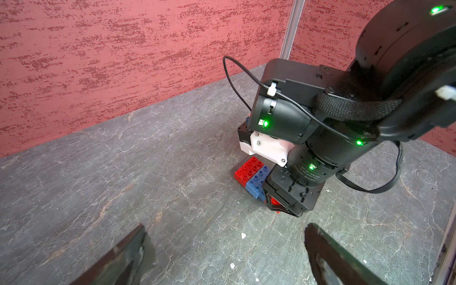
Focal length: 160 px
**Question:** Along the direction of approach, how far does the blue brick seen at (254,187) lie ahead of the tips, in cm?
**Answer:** 18.6 cm.

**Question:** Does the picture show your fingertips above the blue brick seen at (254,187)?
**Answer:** No.

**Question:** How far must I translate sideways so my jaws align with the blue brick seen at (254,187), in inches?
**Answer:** Probably 2.2 in right.

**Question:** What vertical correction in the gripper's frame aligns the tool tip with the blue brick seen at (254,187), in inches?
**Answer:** It's 5.3 in down.

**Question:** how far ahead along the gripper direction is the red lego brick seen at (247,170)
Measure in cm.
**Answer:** I'd say 22.0 cm.

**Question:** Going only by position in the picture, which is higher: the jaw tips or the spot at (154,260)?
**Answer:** The jaw tips are higher in the picture.

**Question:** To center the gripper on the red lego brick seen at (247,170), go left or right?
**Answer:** Right, no doubt.

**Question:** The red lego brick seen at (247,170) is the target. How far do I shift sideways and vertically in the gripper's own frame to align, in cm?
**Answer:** Go 4.6 cm right and 12.1 cm down.

